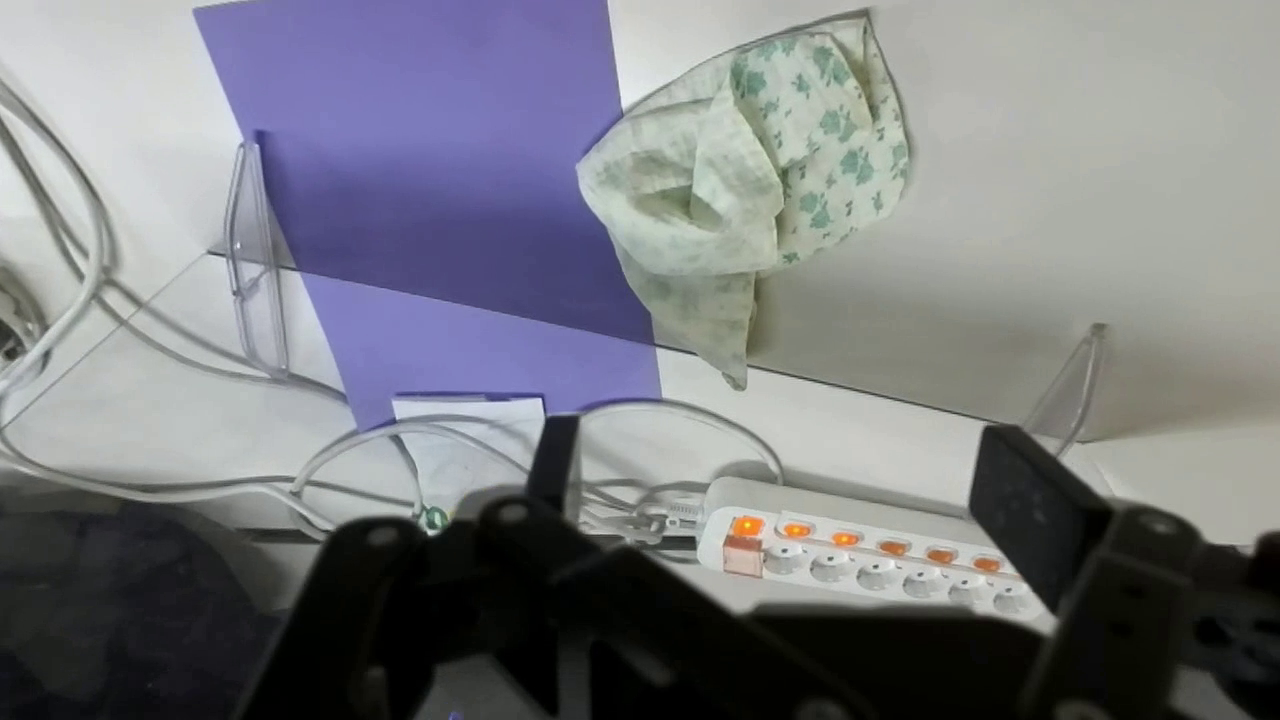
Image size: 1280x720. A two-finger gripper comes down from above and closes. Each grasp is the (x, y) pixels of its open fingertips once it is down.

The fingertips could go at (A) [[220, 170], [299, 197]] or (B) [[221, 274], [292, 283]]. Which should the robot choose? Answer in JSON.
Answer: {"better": "B", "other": "off_balance"}

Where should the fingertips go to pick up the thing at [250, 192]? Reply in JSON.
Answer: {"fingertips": [[216, 248], [290, 273]]}

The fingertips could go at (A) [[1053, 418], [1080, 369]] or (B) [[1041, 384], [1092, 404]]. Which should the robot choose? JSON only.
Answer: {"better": "B", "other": "too_narrow"}

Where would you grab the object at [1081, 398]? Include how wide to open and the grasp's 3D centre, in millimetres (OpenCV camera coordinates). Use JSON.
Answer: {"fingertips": [[1034, 407], [1099, 388]], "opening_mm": 47, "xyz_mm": [326, 27, 566]}

